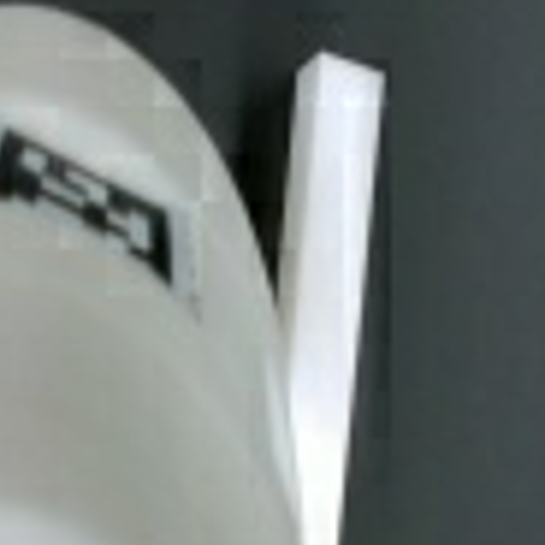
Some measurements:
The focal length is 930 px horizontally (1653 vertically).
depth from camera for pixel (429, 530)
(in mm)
It's roughly 317 millimeters from the lens.
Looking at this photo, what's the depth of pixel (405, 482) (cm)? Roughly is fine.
Maybe 31 centimeters.
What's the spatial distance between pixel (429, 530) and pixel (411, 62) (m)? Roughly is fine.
Around 0.09 meters, point to point.
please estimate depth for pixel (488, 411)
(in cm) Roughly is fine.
The depth is 32 centimeters.
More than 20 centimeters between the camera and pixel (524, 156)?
yes
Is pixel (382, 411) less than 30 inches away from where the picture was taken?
yes
